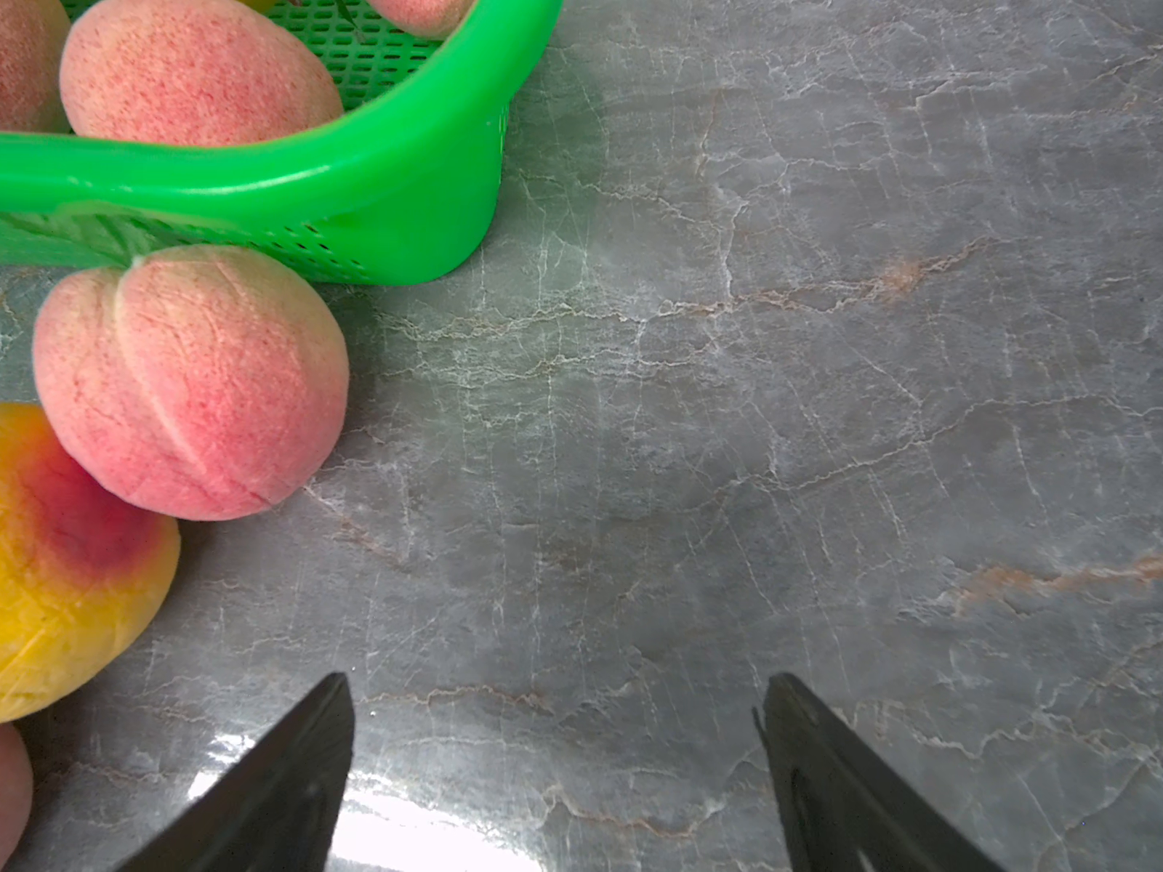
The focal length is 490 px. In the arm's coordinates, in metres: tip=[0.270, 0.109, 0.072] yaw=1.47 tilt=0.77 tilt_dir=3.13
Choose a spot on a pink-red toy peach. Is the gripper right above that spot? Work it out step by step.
Pink-red toy peach: at (190, 355)
Where the gripper would land: (569, 661)
Error right in the image ≈ -0.090 m
Error up in the image ≈ 0.070 m
Image right, in the arm's axes = (cos(yaw), sin(yaw)) = (cos(1.47), sin(1.47)) = (0.101, 0.995)
Image up, in the arm's axes = (-sin(yaw), cos(yaw)) = (-0.995, 0.101)
Move = error right × image right + error up × image up = -0.090 × (0.101, 0.995) + 0.070 × (-0.995, 0.101) = (-0.079, -0.082) m
Goal = tip + move = (0.270, 0.109) + (-0.079, -0.082) = (0.191, 0.027) m
Length of the move = √((-0.079)² + (-0.082)²) = 0.114 m
Lined up (within 0.02 m)? 0.114 ≥ 0.02, so no
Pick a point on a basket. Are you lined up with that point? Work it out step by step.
Basket: at (365, 198)
Where the gripper would land: (569, 661)
Error right in the image ≈ -0.034 m
Error up in the image ≈ 0.087 m
Image right, in the arm's axes = (cos(yaw), sin(yaw)) = (cos(1.47), sin(1.47)) = (0.101, 0.995)
Image up, in the arm's axes = (-sin(yaw), cos(yaw)) = (-0.995, 0.101)
Move = error right × image right + error up × image up = -0.034 × (0.101, 0.995) + 0.087 × (-0.995, 0.101) = (-0.090, -0.025) m
Goal = tip + move = (0.270, 0.109) + (-0.090, -0.025) = (0.180, 0.084) m
Length of the move = √((-0.090)² + (-0.025)²) = 0.093 m
Lined up (within 0.02 m)? 0.093 ≥ 0.02, so no
